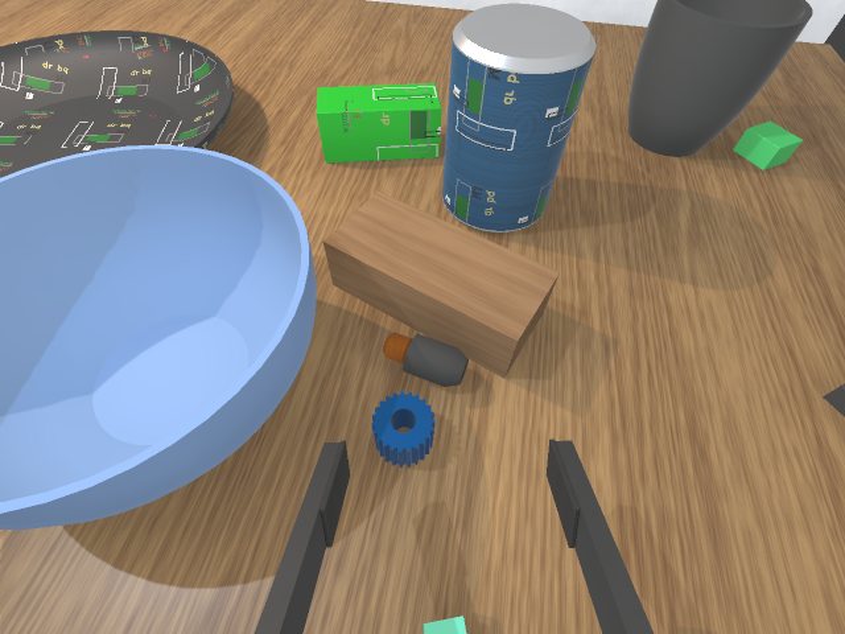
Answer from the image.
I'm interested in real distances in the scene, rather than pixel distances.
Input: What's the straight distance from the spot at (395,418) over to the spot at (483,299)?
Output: 7 cm.
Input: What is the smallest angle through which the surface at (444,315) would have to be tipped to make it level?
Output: 90 deg.
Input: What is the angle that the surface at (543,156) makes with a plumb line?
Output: 0 deg.
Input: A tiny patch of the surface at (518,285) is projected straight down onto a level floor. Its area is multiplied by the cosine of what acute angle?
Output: 0 deg.
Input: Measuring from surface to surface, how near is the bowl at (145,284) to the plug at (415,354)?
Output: 4 cm.
